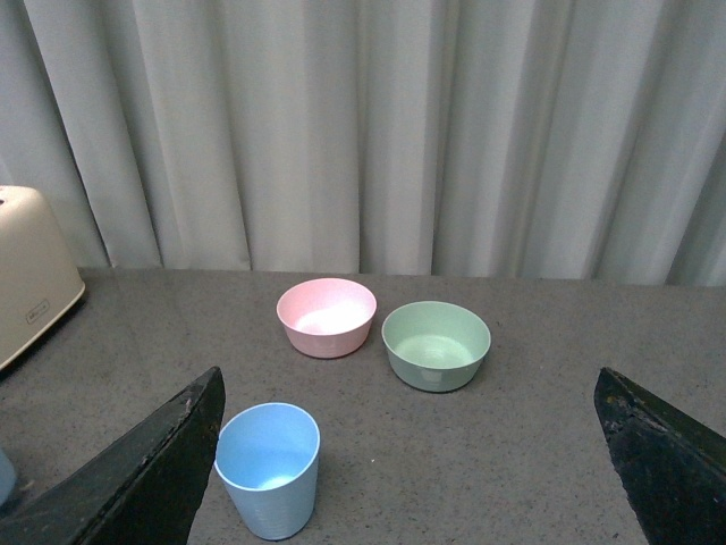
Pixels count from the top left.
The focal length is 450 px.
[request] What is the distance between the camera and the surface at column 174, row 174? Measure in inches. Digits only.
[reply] 24.2
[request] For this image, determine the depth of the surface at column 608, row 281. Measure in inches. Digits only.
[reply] 27.1
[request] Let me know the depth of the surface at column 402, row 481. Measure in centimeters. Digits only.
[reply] 39.0
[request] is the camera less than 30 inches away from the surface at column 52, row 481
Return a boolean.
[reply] true
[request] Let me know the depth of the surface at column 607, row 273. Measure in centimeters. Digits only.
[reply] 72.2
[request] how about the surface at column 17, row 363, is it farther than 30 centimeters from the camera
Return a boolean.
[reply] true
